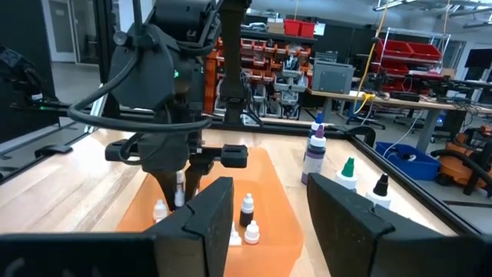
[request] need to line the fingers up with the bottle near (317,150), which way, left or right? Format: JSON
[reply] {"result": "right"}
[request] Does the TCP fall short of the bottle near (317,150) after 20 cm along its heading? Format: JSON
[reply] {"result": true}
